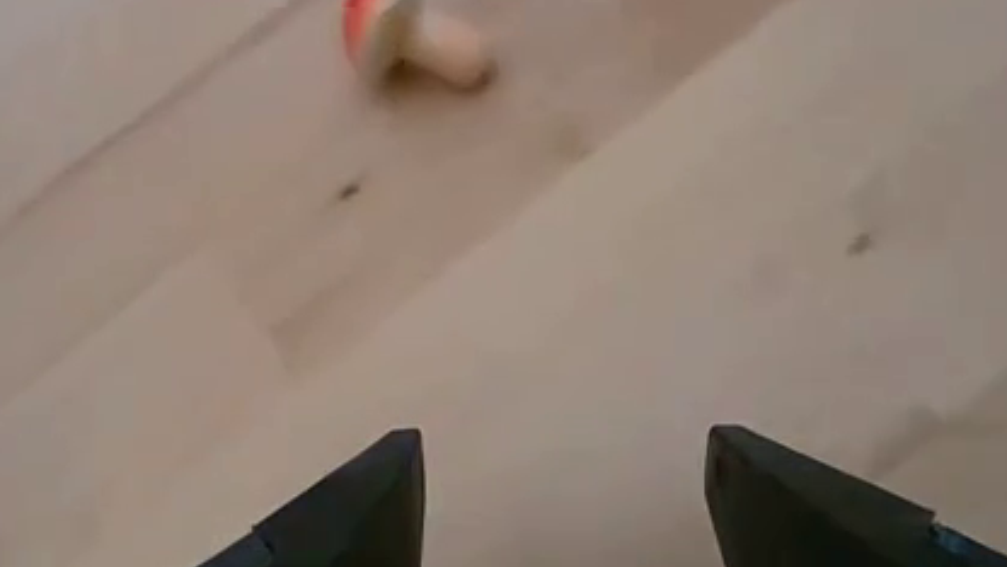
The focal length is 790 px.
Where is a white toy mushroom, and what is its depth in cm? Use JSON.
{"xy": [393, 35], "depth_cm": 18.7}
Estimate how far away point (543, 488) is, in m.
0.16
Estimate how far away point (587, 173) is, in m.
0.18
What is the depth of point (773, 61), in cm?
18.3
